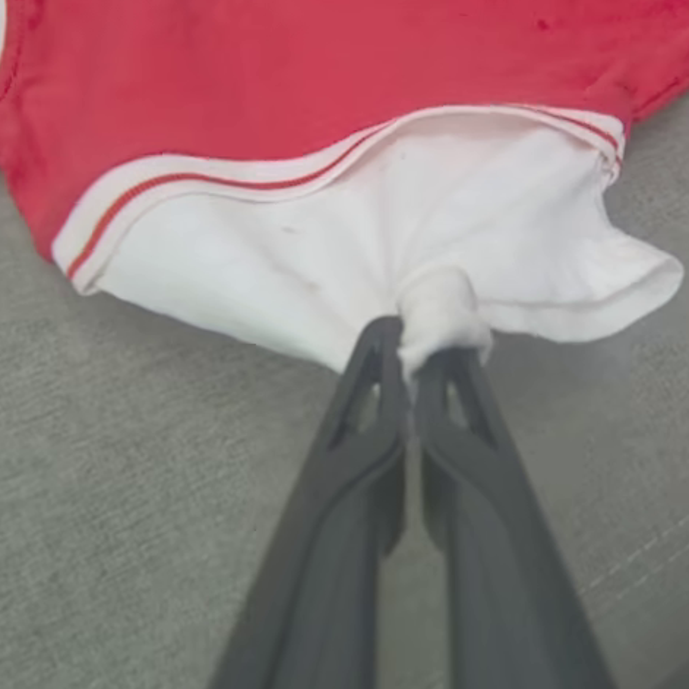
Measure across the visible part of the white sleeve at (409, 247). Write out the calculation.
Physical size ≈ 12.1 cm
Endpoints: (122, 299), (605, 212)
Apparent size = √((605 − 122)² + (299 − 212)²) = 491 px
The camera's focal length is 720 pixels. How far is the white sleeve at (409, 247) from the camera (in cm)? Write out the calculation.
Distance = focal length × physical size / apparent size = 720 × 12.1 / 491 = 17.7 cm
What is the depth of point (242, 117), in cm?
22.1
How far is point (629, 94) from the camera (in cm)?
25.4
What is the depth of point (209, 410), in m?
0.186
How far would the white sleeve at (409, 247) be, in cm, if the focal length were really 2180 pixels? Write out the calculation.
Distance = focal length × physical size / apparent size = 2180 × 12.1 / 491 = 53.7 cm
